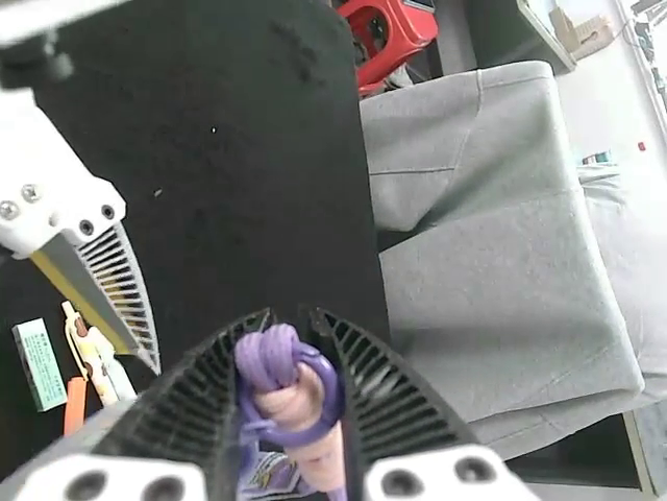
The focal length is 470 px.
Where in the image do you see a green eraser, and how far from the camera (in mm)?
[36,363], 326 mm

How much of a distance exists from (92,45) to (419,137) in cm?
44.1

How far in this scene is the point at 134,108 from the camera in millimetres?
452

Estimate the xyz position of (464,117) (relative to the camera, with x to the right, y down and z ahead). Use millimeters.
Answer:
(194, -180, 667)

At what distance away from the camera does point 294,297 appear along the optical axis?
526 mm

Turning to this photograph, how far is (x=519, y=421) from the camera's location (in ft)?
2.108

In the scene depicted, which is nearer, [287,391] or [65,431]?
[287,391]

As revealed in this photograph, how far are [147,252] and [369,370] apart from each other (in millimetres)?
356

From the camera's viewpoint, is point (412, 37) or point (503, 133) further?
point (412, 37)

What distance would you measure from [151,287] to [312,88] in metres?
0.383

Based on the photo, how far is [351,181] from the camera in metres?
0.672

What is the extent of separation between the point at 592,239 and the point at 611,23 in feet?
6.151

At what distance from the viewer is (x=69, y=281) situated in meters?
0.180

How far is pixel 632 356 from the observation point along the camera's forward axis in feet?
1.818

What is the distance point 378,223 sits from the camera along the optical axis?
71.9 centimetres

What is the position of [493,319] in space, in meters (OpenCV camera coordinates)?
(0.222, 0.099, 0.630)

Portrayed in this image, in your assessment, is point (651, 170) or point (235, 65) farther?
point (651, 170)

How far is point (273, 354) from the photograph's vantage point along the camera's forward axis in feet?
0.334
